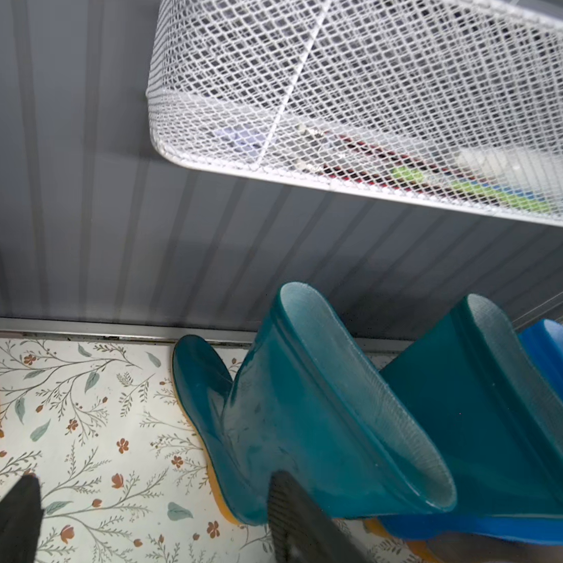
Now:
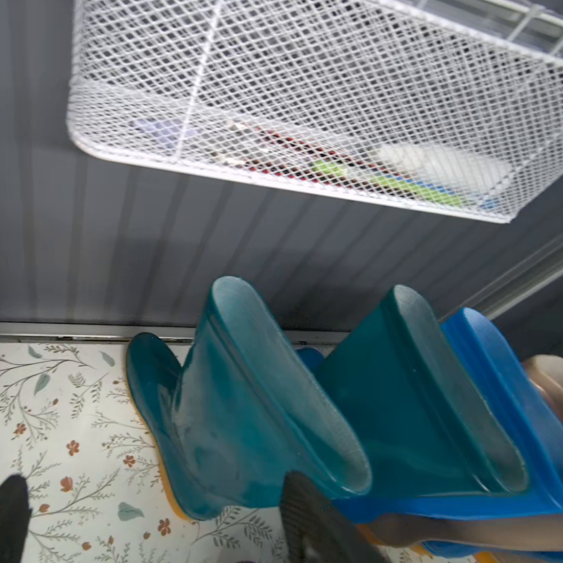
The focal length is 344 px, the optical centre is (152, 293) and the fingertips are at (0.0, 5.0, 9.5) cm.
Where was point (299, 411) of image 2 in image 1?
[369, 420]
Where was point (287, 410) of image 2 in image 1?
[362, 420]
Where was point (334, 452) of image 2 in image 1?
[410, 465]
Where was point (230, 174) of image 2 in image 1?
[309, 181]
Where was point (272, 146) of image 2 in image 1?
[343, 151]
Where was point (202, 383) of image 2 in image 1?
[261, 387]
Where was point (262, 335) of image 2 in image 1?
[332, 343]
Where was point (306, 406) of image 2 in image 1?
[378, 417]
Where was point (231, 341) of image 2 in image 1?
[302, 348]
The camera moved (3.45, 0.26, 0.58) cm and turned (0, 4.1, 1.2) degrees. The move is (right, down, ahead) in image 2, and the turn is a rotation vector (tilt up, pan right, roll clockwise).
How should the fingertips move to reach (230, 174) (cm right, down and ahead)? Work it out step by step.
In image 1: (309, 181)
Lens distortion: small
Without the rotation = (309, 181) rotated by (0, -4.1, -1.2) degrees = (278, 181)
Parallax in x = 278 - 230 = 48 px
Pixels from centre = 278 - 152 = 126 px
Depth = (focal length * move right - pixels from centre * move ahead) / parallax = (344 * 3.45 - 126 * 0.58) / 48 = (1186.8 - 73.08) / 48 = 1113.72 / 48 = 23.2 cm
Right of the camera: about 5.3 cm
Down from the camera: about -7.6 cm
From the fingertips = (right, down, depth) - fingertips = (5.3, -7.6, 23.2) - (0.0, 5.0, 9.5) = (5.3, -12.6, 13.7) cm
Is that point where the fingertips would close? no
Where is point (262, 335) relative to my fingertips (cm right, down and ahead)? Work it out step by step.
In image 1: (332, 343)
Lens distortion: small
Without the rotation = (332, 343) rotated by (0, -4.1, -1.2) degrees = (303, 338)
Parallax in x = 303 - 262 = 41 px
Pixels from centre = 303 - 152 = 151 px
Depth = (focal length * move right - pixels from centre * move ahead) / parallax = (344 * 3.45 - 151 * 0.58) / 41 = (1186.8 - 87.58) / 41 = 1099.22 / 41 = 26.8 cm
Right of the camera: about 8.6 cm
Down from the camera: about 3.0 cm
From the fingertips = (right, down, depth) - fingertips = (8.6, 3.0, 26.8) - (0.0, 5.0, 9.5) = (8.6, -2.0, 17.3) cm
Is that point where the fingertips would close? no
